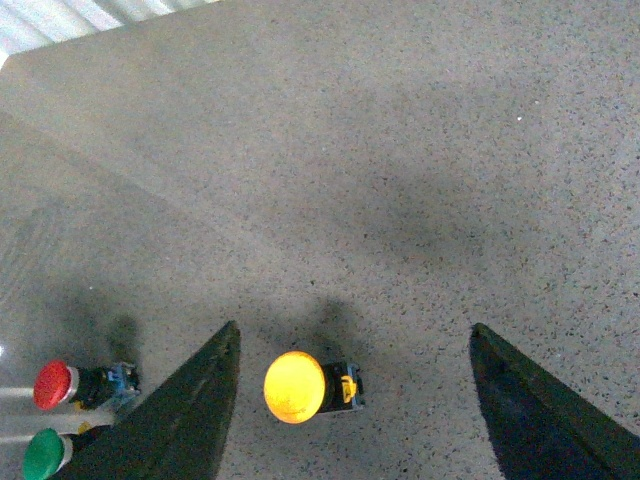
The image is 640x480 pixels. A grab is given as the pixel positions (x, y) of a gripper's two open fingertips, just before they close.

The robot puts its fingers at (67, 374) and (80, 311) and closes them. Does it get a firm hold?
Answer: No

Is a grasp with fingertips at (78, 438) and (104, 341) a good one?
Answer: No

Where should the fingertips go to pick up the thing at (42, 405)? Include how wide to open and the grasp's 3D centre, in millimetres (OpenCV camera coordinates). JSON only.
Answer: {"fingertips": [[59, 422], [110, 348]], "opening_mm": 79, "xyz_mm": [-210, 125, 351]}

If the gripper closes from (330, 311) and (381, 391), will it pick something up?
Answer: No

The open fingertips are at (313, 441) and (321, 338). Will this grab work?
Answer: Yes

